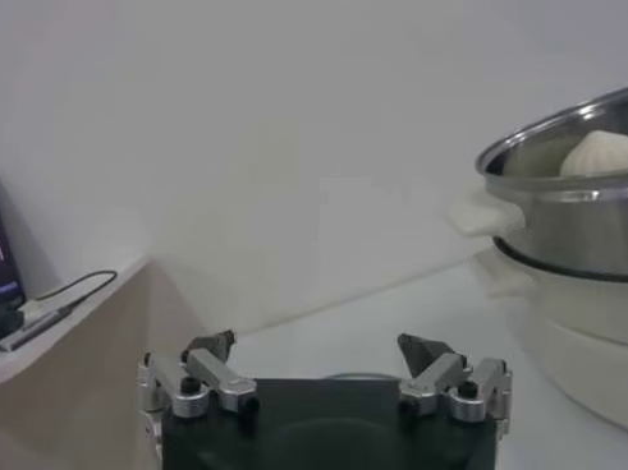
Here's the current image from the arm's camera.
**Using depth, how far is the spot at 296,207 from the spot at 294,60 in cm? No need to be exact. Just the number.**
22

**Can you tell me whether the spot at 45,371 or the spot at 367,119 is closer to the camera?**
spot at 367,119

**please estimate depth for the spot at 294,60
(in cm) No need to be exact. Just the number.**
63

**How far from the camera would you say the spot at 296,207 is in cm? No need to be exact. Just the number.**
69

